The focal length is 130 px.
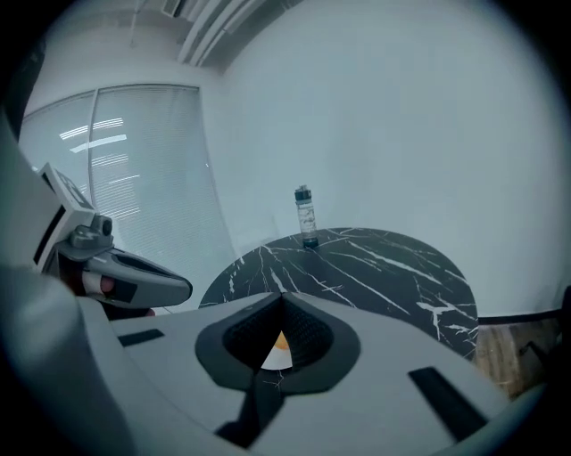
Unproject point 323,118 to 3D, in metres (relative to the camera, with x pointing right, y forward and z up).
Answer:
(0.226, 0.665, 0.646)

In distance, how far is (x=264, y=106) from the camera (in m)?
0.846

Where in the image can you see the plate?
(276, 359)

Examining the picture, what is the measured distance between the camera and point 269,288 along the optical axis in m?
0.371

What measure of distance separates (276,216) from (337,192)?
49.9cm

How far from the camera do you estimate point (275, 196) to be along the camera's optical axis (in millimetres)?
1008

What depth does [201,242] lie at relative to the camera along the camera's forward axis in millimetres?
1169

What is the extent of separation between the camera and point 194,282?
1.104 metres

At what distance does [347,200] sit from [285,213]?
44.4 cm

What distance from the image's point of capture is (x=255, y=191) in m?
1.093

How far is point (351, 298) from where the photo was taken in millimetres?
273

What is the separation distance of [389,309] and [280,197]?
0.900m

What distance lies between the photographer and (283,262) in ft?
1.657

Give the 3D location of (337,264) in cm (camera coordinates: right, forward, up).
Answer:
(17.2, 42.0, -12.4)

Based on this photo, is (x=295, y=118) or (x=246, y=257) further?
(x=295, y=118)

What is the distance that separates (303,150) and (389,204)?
1.973 ft

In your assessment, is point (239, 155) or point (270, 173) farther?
point (239, 155)

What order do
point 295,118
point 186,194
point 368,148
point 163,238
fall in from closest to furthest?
point 368,148 → point 295,118 → point 163,238 → point 186,194
